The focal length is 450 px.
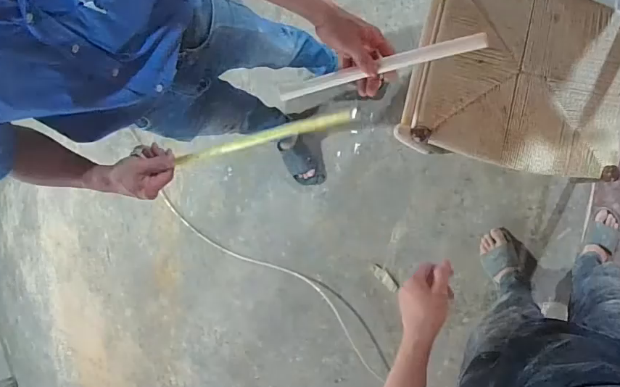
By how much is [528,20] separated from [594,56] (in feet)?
0.581

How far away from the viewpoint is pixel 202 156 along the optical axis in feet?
2.132

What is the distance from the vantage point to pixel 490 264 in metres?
1.308

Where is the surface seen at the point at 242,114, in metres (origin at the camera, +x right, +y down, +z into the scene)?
(-0.181, -0.196, 1.127)

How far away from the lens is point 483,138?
2.999 ft

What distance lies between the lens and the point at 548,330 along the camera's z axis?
0.522m

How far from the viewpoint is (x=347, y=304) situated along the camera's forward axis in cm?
156.5

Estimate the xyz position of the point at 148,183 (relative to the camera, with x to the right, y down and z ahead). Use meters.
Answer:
(-0.266, -0.012, 0.686)

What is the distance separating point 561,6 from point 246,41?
707mm

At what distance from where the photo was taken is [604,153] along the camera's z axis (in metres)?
0.786

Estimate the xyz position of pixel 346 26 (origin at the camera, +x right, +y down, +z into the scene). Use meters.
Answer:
(0.044, -0.245, 0.628)

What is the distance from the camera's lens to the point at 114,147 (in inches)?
81.95

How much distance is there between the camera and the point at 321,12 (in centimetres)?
62.6

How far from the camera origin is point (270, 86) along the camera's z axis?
64.91 inches

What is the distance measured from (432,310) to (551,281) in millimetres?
943
